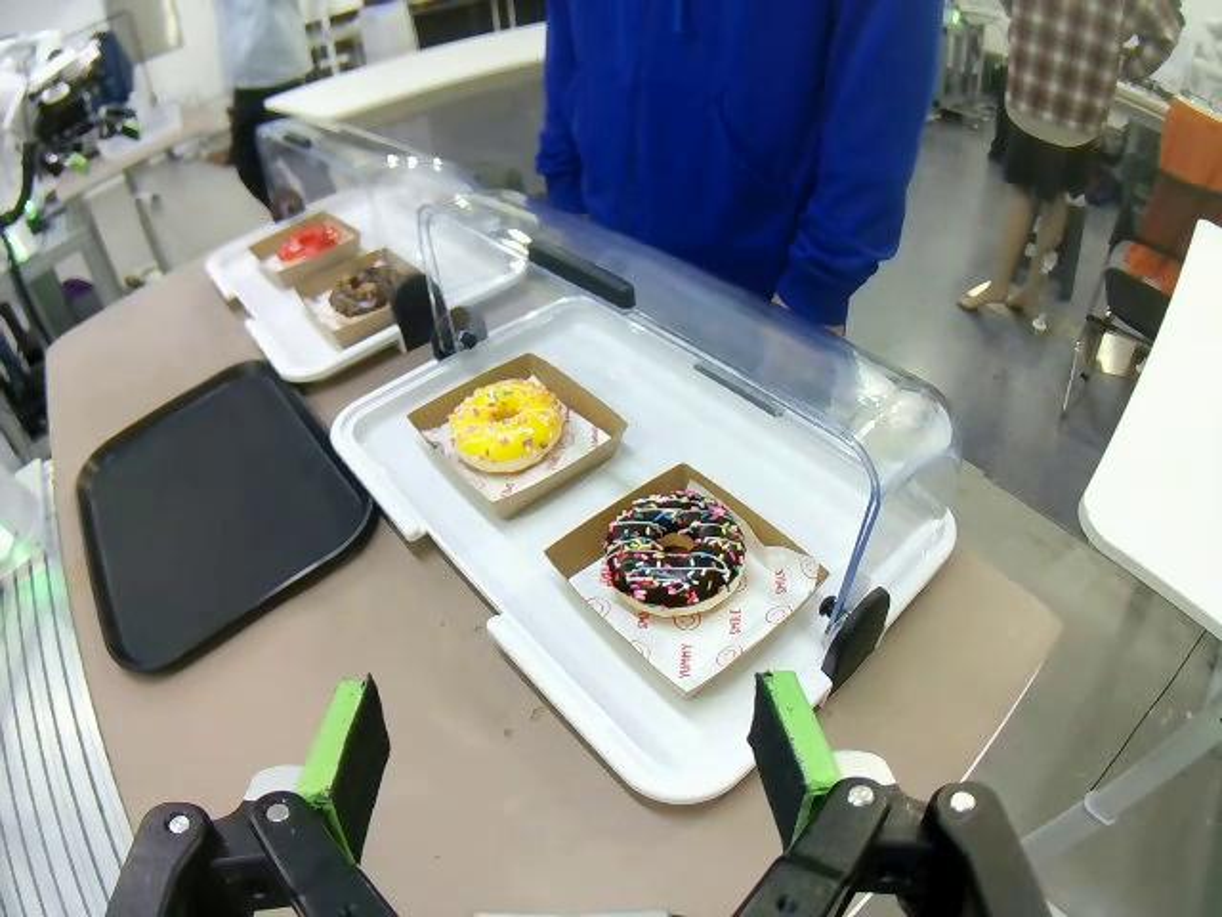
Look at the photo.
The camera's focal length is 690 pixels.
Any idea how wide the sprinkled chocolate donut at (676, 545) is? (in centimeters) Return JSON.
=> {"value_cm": 9.1}
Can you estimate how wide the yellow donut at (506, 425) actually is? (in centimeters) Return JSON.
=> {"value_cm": 9.1}
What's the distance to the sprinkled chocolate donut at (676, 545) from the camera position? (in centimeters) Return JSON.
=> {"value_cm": 44.3}
